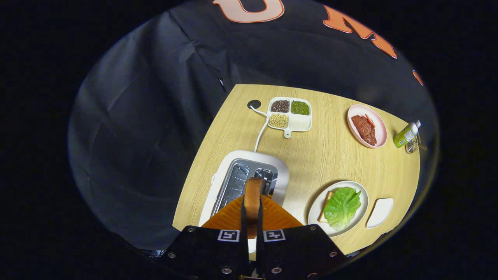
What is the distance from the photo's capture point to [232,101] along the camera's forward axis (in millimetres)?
568

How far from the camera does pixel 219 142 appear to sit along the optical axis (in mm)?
465

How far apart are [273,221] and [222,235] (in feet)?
0.146

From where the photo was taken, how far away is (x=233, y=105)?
21.90 inches

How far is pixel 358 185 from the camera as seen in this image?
0.258 meters

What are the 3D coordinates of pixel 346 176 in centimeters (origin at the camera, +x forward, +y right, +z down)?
(30.5, 29.0, 11.0)

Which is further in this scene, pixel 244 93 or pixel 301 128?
pixel 244 93

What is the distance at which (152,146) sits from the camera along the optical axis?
1.810 ft

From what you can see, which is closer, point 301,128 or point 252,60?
point 301,128

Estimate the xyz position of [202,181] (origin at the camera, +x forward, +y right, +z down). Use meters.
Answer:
(0.400, -0.172, 0.143)

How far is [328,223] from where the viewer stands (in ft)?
0.800

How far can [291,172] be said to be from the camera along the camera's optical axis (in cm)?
35.6

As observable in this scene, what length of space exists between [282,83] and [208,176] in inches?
28.14

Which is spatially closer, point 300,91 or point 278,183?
point 278,183

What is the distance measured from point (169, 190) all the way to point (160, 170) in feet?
0.536

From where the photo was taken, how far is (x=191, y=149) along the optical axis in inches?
34.61

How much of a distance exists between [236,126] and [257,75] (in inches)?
20.48
